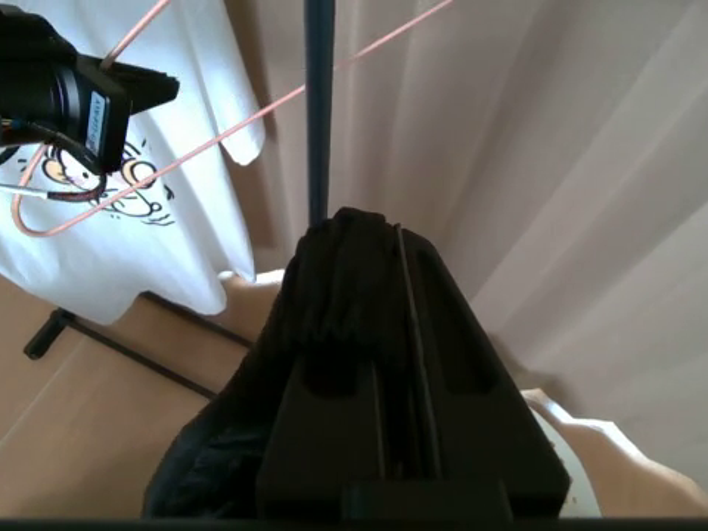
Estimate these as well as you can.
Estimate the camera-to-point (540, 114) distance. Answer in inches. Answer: 22.9 inches.
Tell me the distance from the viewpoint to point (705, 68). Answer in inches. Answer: 18.0 inches.
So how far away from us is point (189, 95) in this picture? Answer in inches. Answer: 24.3 inches.
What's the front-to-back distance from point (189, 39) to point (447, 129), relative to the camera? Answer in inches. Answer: 3.6 inches.
